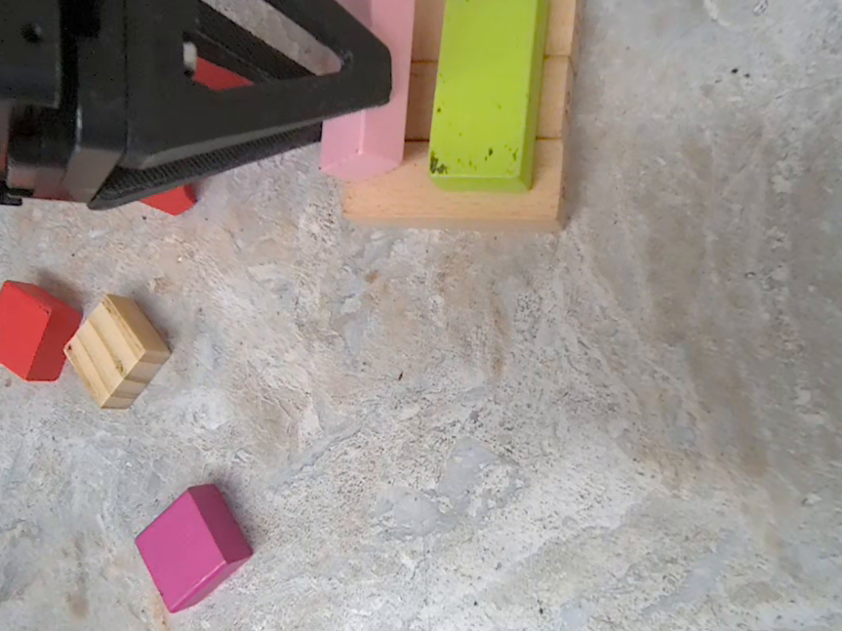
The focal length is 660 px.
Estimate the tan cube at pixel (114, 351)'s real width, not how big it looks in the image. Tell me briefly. It's about 0.034 meters across.
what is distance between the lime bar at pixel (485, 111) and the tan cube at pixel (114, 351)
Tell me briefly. Estimated: 0.164 meters.
